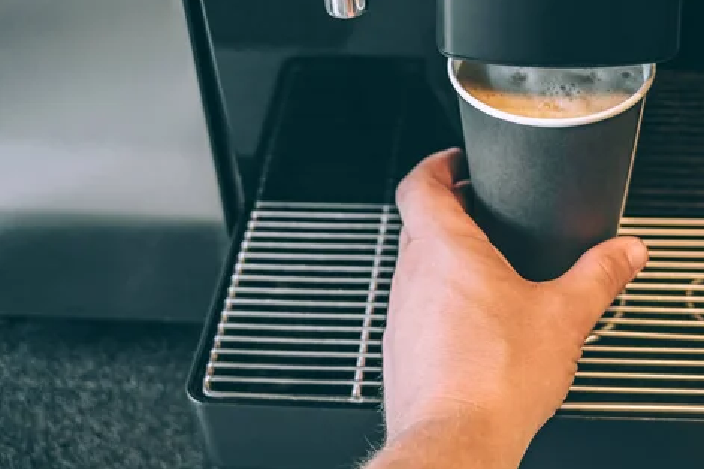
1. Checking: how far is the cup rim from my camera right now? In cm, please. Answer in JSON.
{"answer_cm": 60}
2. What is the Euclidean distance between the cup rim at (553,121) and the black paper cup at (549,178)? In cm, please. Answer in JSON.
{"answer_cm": 4}
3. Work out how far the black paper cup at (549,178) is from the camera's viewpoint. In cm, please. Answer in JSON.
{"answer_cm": 63}
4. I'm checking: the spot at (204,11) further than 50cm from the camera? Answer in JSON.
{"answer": true}
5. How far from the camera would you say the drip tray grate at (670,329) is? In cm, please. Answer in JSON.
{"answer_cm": 69}
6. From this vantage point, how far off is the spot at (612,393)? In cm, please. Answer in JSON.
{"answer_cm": 66}
